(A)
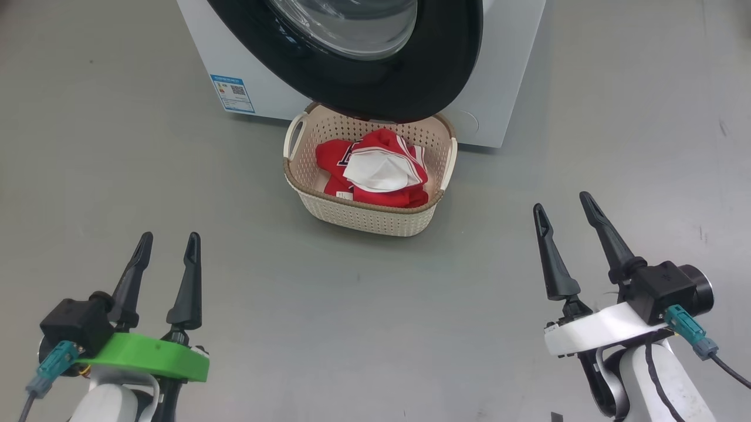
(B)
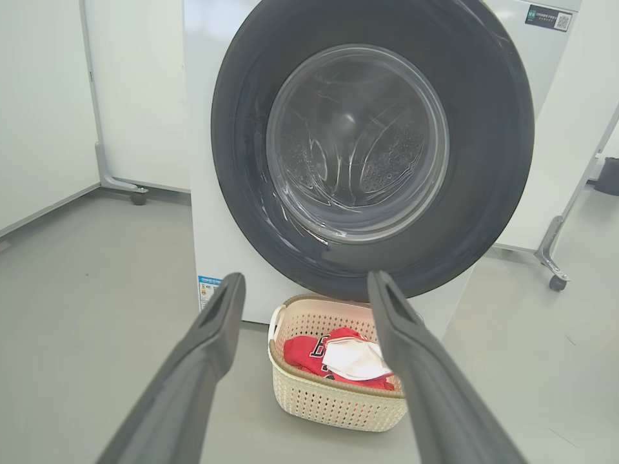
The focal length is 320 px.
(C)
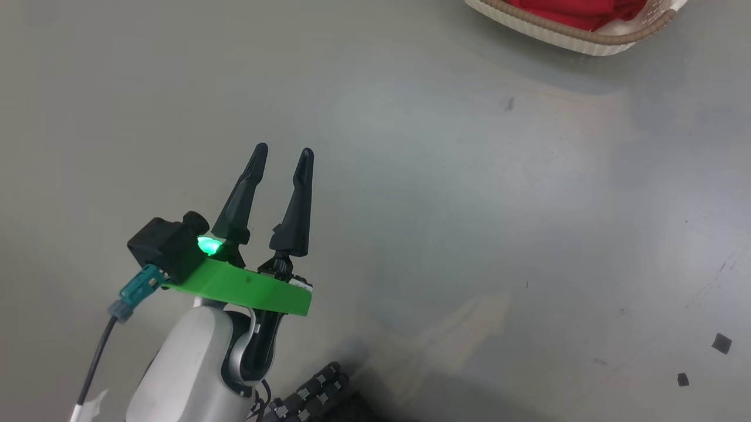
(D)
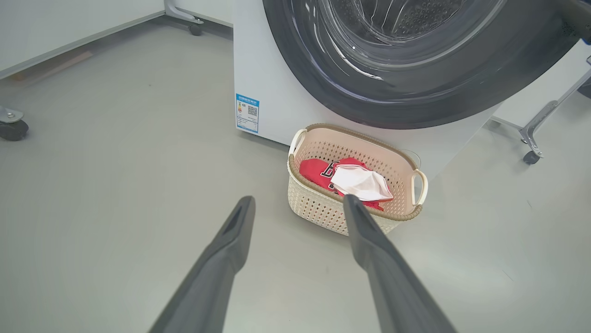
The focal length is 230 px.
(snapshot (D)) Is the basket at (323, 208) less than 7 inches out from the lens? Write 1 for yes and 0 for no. 0
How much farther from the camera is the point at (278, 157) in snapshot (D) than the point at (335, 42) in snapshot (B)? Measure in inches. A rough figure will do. 6
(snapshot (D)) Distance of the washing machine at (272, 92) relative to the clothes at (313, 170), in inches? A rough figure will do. 8
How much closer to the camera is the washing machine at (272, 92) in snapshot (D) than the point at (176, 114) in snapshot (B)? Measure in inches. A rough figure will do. 22
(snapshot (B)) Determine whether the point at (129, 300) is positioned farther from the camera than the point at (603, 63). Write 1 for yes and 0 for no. 0
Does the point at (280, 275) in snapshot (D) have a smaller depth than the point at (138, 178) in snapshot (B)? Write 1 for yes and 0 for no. 1
